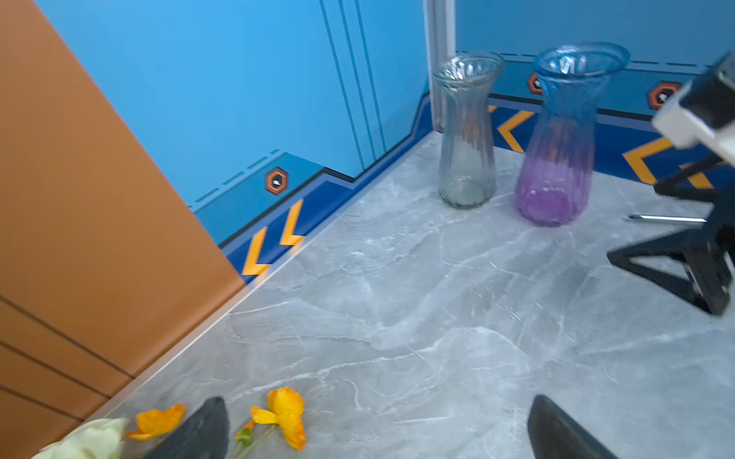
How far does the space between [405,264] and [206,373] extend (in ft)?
1.060

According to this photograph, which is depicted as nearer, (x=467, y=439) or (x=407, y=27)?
(x=467, y=439)

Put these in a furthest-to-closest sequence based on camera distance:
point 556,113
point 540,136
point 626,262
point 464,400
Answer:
point 540,136 → point 556,113 → point 464,400 → point 626,262

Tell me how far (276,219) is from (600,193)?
567 millimetres

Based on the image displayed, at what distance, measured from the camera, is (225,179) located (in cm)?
48.3

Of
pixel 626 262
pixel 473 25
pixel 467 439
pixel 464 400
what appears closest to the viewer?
pixel 626 262

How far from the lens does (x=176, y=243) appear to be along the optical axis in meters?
0.463

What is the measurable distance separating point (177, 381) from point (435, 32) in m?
0.764

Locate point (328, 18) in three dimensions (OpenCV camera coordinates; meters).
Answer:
(-0.062, -0.319, 0.511)

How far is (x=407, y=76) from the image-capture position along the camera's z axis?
68.6 centimetres

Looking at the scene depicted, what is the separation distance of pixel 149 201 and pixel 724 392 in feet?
2.250

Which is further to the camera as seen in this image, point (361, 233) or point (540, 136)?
point (361, 233)

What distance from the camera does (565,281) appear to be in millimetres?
413

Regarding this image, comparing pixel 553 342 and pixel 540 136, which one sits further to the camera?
pixel 540 136

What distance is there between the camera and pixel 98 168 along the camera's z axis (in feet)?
1.230

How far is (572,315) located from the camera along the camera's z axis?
0.379 meters

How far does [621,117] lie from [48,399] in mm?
966

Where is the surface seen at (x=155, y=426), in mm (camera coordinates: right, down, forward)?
(-249, 217, 368)

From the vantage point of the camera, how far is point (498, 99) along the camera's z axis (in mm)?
679

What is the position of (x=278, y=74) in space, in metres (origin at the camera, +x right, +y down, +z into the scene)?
(-0.136, -0.222, 0.486)

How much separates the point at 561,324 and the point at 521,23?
1.667ft

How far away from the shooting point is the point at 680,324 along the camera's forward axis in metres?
0.343

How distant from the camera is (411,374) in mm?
374
